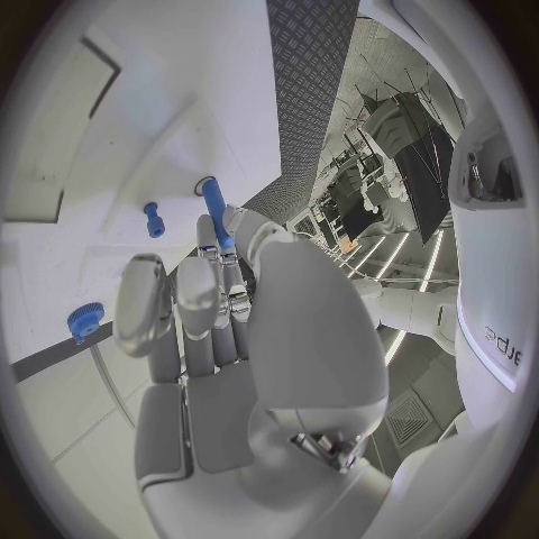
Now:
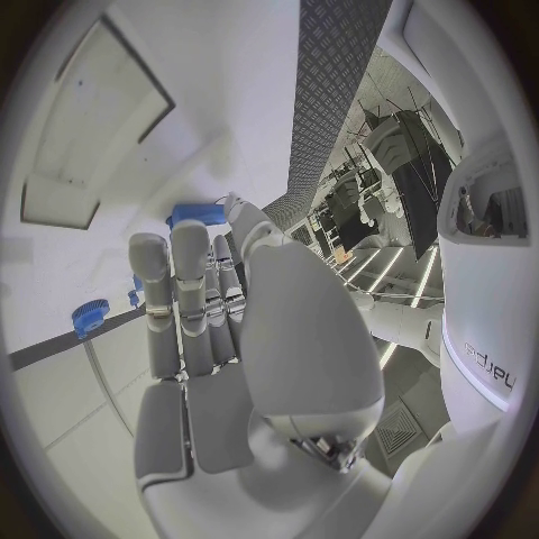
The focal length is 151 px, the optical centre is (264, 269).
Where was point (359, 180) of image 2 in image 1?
[361, 166]
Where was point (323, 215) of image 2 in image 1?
[327, 205]
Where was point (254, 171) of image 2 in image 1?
[239, 146]
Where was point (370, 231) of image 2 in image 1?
[374, 219]
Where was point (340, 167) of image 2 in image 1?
[341, 155]
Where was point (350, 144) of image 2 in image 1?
[350, 130]
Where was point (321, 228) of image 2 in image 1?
[325, 218]
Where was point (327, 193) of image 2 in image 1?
[329, 183]
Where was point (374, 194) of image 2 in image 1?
[377, 180]
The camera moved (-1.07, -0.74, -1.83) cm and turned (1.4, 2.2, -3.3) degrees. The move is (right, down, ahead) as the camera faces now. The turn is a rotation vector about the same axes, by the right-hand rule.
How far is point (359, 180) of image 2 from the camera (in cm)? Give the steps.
Match in image 1: (361, 166)
Lens distortion: too large to triangulate
Depth ~ 169.3 cm
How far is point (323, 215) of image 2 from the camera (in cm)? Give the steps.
Match in image 1: (327, 205)
Lens distortion: too large to triangulate
Depth ~ 278.0 cm
